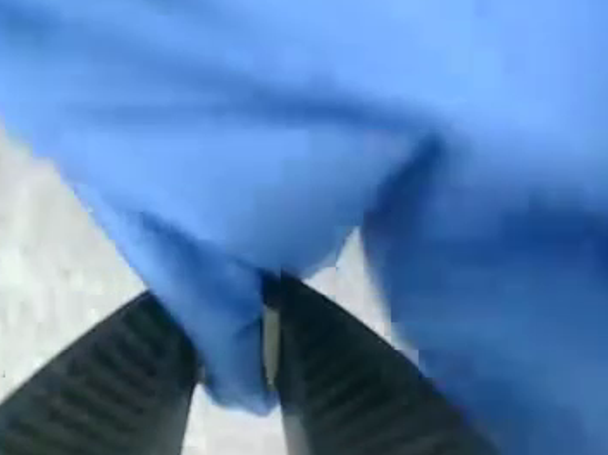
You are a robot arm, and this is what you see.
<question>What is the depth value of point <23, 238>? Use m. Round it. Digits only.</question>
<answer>0.19</answer>
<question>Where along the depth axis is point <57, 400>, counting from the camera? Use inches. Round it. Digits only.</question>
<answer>4</answer>
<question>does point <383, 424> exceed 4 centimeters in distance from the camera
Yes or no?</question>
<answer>Yes.</answer>
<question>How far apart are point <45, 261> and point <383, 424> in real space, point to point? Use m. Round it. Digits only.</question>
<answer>0.12</answer>
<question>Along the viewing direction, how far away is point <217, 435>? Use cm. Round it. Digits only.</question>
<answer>23</answer>
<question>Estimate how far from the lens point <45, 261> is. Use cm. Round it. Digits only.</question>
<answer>19</answer>
